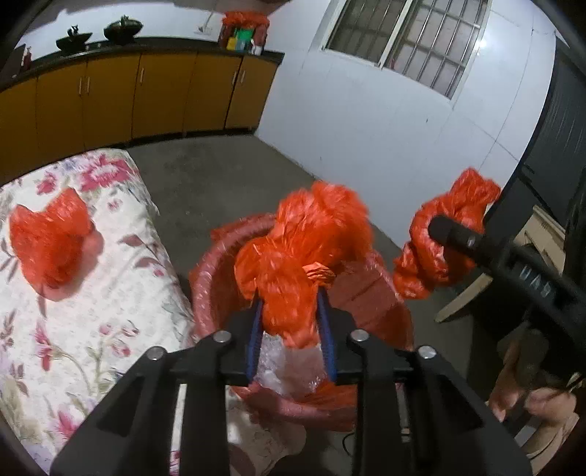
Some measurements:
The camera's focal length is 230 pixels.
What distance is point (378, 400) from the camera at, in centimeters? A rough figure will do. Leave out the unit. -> 5
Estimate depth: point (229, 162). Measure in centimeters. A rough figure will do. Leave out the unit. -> 146
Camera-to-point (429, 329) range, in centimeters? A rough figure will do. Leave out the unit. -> 93
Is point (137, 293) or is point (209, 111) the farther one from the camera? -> point (209, 111)
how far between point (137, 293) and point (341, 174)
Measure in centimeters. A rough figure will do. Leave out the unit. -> 153
